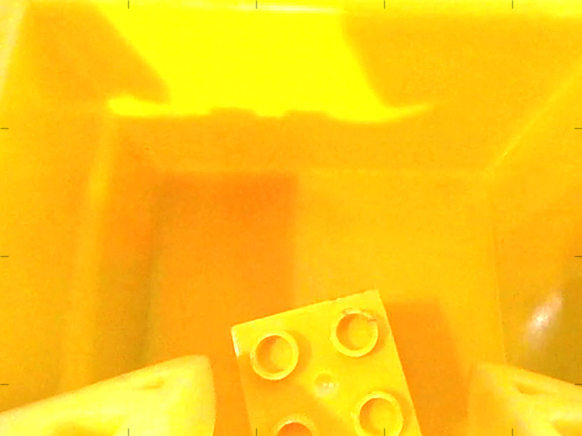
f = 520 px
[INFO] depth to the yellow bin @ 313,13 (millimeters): 83
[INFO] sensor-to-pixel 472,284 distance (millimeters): 145
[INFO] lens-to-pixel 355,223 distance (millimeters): 149
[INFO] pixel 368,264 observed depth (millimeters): 148
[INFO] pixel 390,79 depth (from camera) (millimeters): 101
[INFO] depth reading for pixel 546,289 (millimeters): 114
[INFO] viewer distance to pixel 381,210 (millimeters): 149
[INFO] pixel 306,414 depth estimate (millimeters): 104
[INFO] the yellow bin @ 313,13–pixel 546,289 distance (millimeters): 80
